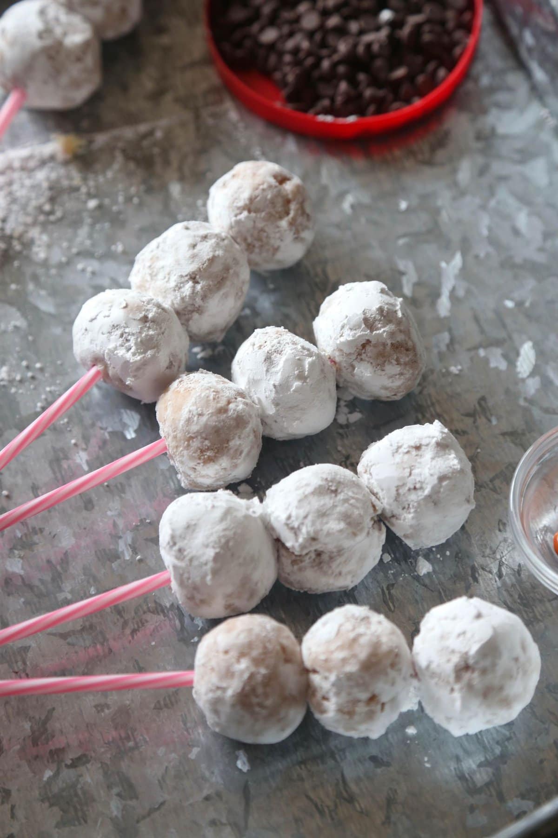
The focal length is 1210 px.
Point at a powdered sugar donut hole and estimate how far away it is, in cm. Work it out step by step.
Pixel: (474, 665)
Opposite edges: (461, 597), (488, 727)
Size in pixels = √((488 − 461)² + (727 − 597)²) = 133 px
True size ≈ 3.0 cm
Distance from the camera = focal length × true size / size in pixels = 1210 × 3.0 / 133 = 27.3 cm
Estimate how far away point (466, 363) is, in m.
0.340
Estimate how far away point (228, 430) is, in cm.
29.4
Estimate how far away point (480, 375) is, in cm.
33.8
